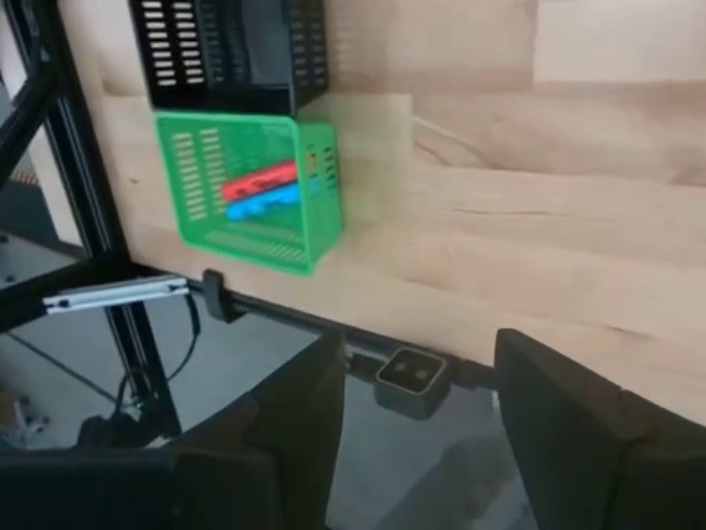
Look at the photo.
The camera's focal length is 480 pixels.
Pixel (62, 284) appears at a camera distance of 22.1 inches.
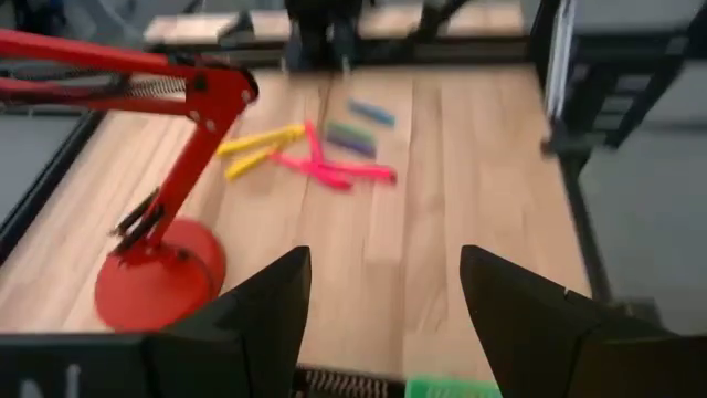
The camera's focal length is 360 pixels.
Pixel (348, 219) appears at a camera distance of 17.9 inches.
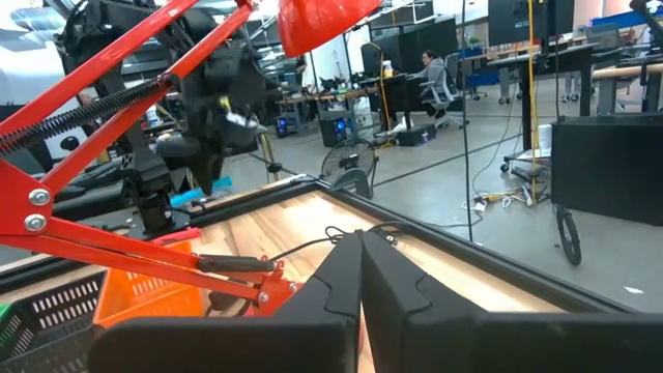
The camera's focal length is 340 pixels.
Pixel (546, 219) appears at a camera distance of 82.2 inches.
